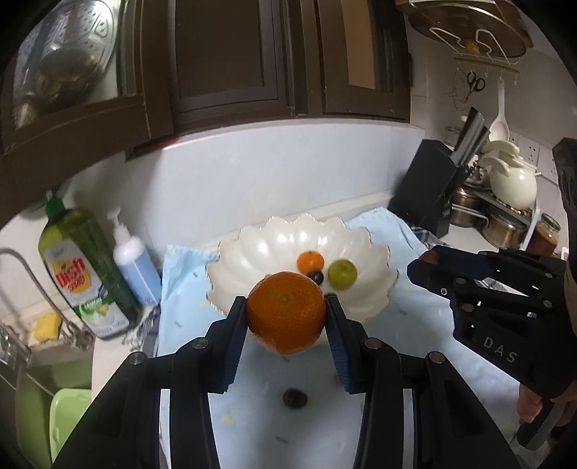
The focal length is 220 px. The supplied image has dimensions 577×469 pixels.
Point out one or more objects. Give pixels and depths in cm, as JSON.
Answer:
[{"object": "large orange", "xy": [286, 312], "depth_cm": 9.9}]

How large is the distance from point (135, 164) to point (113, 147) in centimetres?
10.0

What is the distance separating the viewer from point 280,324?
9.6 centimetres

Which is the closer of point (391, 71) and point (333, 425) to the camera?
point (333, 425)

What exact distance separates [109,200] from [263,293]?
345 millimetres

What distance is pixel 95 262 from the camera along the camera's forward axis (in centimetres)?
22.6

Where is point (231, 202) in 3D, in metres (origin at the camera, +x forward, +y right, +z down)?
(0.394, -0.100, -0.078)

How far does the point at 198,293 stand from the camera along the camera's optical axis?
362 mm

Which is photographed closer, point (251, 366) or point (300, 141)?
point (251, 366)

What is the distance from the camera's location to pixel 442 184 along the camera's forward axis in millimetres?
382

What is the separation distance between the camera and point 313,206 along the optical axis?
486 millimetres

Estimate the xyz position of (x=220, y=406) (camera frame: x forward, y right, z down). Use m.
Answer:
(0.204, -0.077, 0.191)

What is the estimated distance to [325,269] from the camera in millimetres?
391

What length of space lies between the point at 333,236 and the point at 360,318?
18.9 centimetres

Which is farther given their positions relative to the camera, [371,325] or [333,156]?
[333,156]

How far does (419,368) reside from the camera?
0.197 feet

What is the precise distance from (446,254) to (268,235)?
0.33 m

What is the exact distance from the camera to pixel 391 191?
58.5 centimetres
